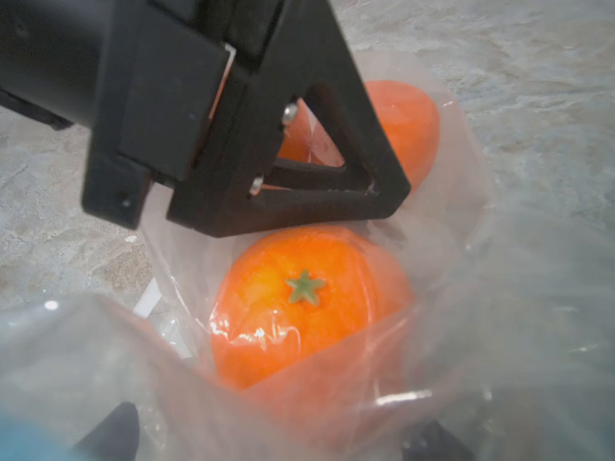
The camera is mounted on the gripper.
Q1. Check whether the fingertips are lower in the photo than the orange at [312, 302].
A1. Yes.

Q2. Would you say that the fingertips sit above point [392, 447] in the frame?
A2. Yes.

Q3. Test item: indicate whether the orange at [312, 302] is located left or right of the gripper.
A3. Right.

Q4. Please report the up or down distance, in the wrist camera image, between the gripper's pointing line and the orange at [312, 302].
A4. Up: 3.0 cm.

